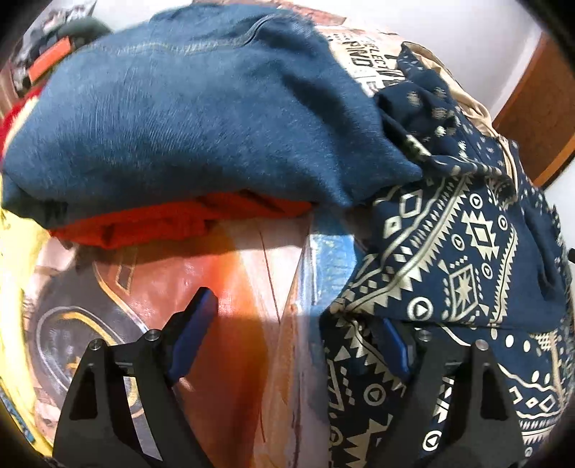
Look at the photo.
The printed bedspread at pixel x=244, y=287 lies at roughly 130 mm from the camera.
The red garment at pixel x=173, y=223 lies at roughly 132 mm from the camera.
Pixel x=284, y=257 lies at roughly 142 mm from the camera.
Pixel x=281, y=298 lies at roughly 129 mm from the camera.
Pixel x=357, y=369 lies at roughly 85 mm from the camera.
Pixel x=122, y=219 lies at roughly 113 mm from the camera.
